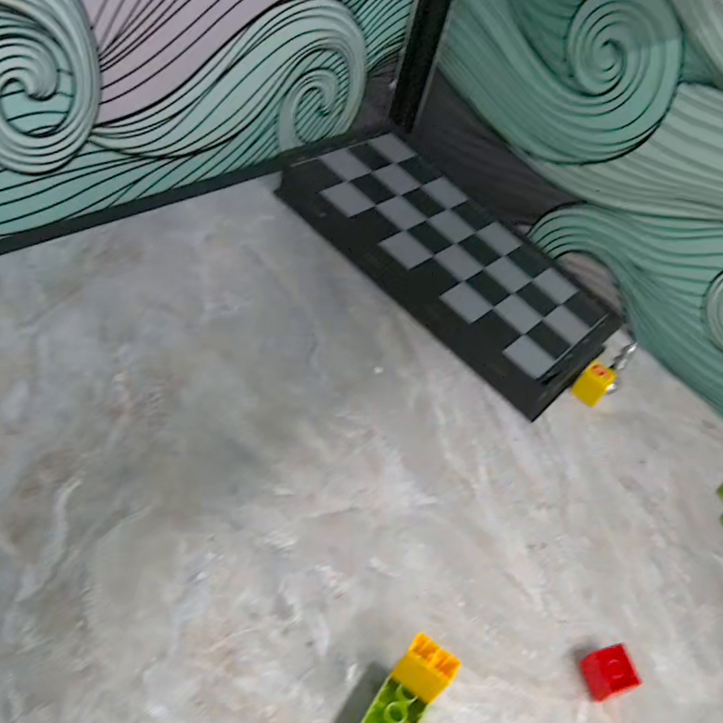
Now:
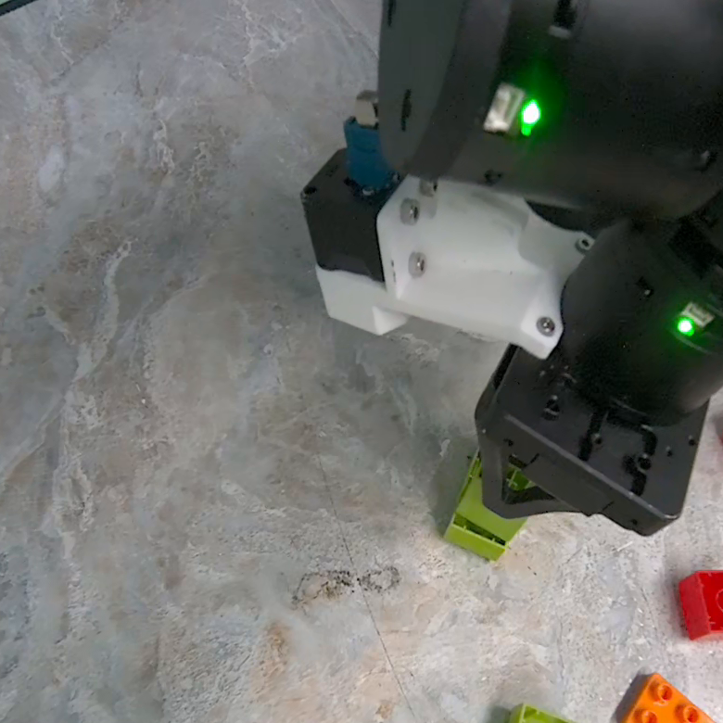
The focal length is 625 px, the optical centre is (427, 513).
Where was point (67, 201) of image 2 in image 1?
[27, 431]
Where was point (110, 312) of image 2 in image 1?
[57, 537]
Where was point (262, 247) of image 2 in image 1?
[203, 482]
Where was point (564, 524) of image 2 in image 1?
out of view
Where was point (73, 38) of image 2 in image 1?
[49, 286]
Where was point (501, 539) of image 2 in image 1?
out of view
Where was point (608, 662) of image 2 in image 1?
out of view
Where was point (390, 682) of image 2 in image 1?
out of view
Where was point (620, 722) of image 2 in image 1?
out of view
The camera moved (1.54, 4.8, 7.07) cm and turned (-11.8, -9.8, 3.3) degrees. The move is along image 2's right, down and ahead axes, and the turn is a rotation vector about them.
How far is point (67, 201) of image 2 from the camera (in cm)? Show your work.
Match in image 1: (27, 431)
Lens distortion: small, but non-square pixels can throw off triangulation
Estimated depth ≈ 38.1 cm
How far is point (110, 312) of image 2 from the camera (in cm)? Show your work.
Match in image 1: (57, 537)
Lens distortion: small, but non-square pixels can throw off triangulation
Estimated depth ≈ 35.8 cm
